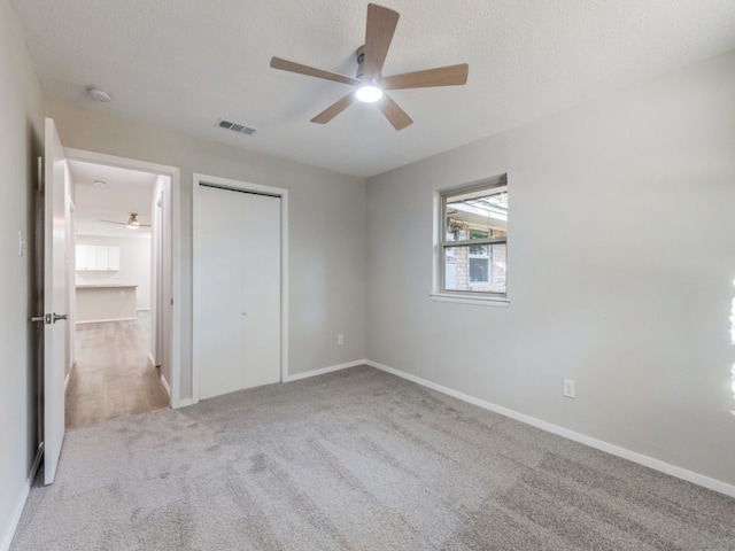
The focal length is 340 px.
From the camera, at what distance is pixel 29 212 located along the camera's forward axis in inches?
81.1

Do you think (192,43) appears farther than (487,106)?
No

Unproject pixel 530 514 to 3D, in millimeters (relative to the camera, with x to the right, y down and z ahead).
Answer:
(836, 1232, 1761)

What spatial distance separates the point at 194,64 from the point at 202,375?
8.60 feet

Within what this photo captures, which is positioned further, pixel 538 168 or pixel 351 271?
pixel 351 271

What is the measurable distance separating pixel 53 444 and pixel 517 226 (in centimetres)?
354

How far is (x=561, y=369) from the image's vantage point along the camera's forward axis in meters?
2.64

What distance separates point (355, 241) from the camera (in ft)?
14.6

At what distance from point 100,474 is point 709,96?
4.28 m

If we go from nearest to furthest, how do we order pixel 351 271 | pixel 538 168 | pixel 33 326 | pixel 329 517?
pixel 329 517 → pixel 33 326 → pixel 538 168 → pixel 351 271

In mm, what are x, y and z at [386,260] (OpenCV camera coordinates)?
(234, -192, 4230)

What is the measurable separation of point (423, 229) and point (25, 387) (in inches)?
131

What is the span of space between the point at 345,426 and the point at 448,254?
1.99 metres

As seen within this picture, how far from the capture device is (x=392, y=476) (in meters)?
2.07

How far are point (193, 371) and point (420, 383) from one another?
2.30 m

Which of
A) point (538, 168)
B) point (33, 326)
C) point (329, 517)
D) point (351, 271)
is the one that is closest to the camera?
point (329, 517)

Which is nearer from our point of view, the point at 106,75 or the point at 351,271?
the point at 106,75

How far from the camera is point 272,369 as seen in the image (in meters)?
3.81

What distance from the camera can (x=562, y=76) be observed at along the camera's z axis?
2172 millimetres

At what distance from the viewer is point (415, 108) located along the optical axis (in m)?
2.61

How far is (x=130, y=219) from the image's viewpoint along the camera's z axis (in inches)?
256

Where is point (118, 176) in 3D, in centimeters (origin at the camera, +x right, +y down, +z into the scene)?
(-292, -117, 402)

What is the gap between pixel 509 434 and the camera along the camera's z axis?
263cm
